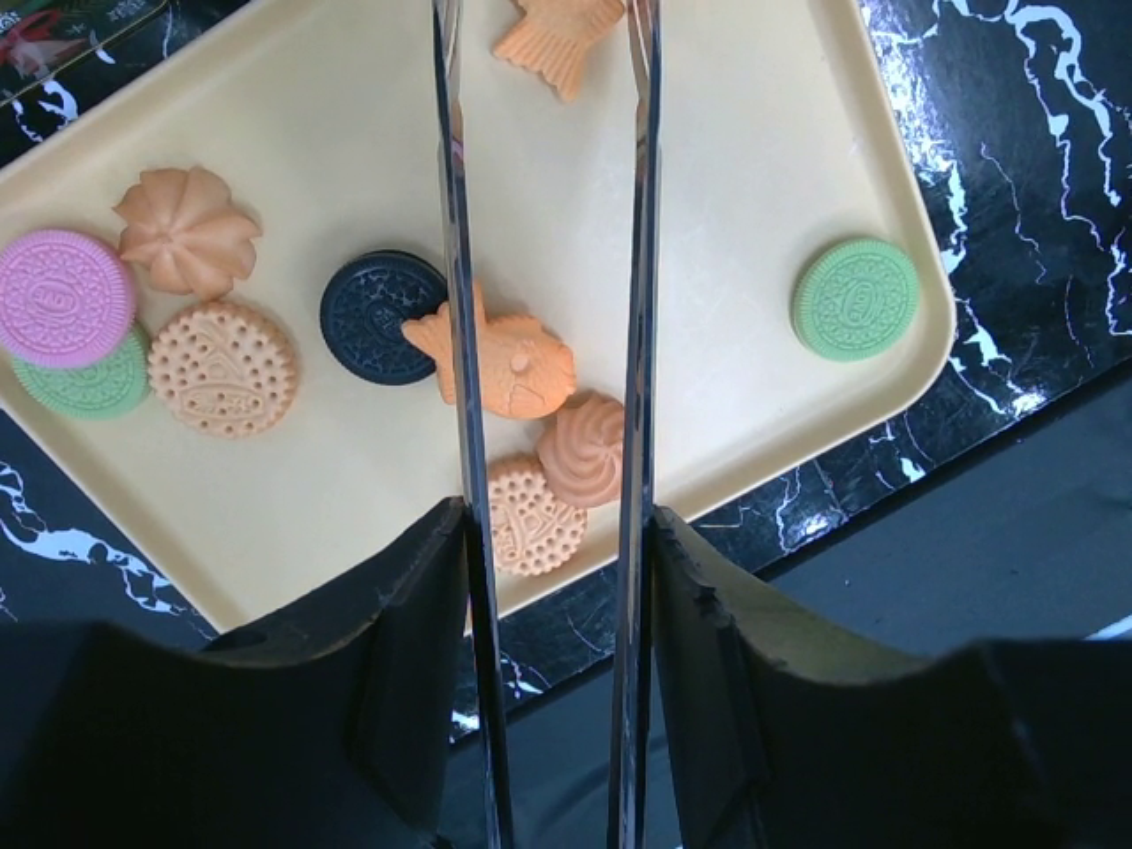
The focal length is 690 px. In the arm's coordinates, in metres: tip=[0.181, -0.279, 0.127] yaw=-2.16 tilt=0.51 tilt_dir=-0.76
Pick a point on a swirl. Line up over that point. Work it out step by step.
Swirl: pixel (579, 446)
Spot straight below the gripper: (536, 390)
Error right in the picture ≈ 0.014 m
Error up in the picture ≈ -0.022 m
Picture right, in the arm's axes = (cos(yaw), sin(yaw)) = (cos(-2.16), sin(-2.16)) = (-0.556, -0.831)
Picture up, in the arm's axes = (-sin(yaw), cos(yaw)) = (0.831, -0.556)
Move = error right × picture right + error up × picture up = 0.014 × (-0.556, -0.831) + (-0.022) × (0.831, -0.556) = (-0.026, 0.001) m
Target = tip + move = (0.181, -0.279) + (-0.026, 0.001) = (0.155, -0.278) m
Length of the move = √((-0.026)² + 0.001²) = 0.026 m
Lined up to begin with (within 0.02 m)? 0.026 ≥ 0.02, so no
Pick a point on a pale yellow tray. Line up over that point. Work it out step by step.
Pale yellow tray: pixel (305, 98)
Spot straight below the gripper: (536, 390)
Error right in the picture ≈ -0.072 m
Error up in the picture ≈ 0.091 m
Picture right, in the arm's axes = (cos(yaw), sin(yaw)) = (cos(-2.16), sin(-2.16)) = (-0.556, -0.831)
Picture up, in the arm's axes = (-sin(yaw), cos(yaw)) = (0.831, -0.556)
Move = error right × picture right + error up × picture up = -0.072 × (-0.556, -0.831) + 0.091 × (0.831, -0.556) = (0.116, 0.009) m
Target = tip + move = (0.181, -0.279) + (0.116, 0.009) = (0.297, -0.270) m
Length of the move = √(0.116² + 0.009²) = 0.116 m
Lined up to begin with (within 0.02 m)? 0.116 ≥ 0.02, so no
